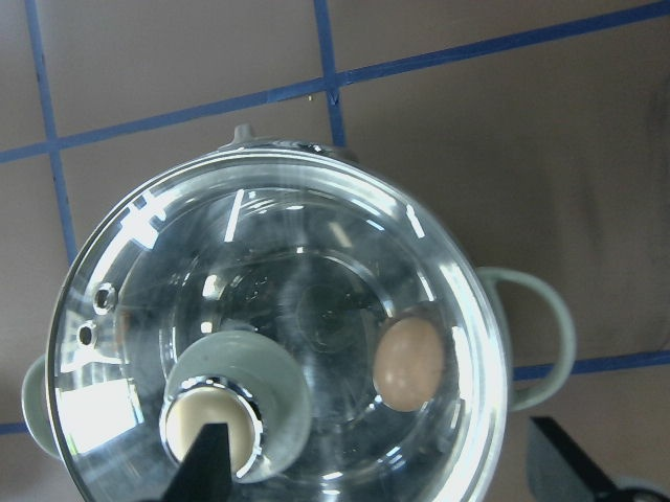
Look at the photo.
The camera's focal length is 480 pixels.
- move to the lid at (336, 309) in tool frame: left 13 millimetres; up 6 millimetres; forward 156 millimetres
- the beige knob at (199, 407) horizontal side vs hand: left
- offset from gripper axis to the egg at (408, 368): right 29 millimetres; down 21 millimetres
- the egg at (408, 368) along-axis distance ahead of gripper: 120 millimetres
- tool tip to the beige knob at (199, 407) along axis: 28 millimetres
